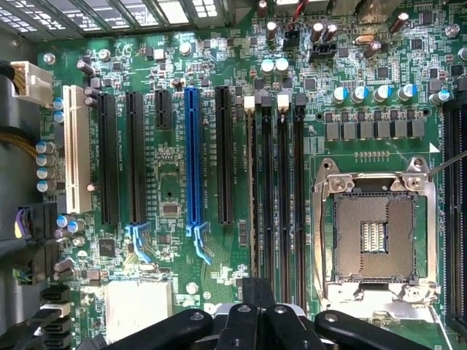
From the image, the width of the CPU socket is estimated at 0.08 metres.
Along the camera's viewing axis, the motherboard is 0.20 metres out.
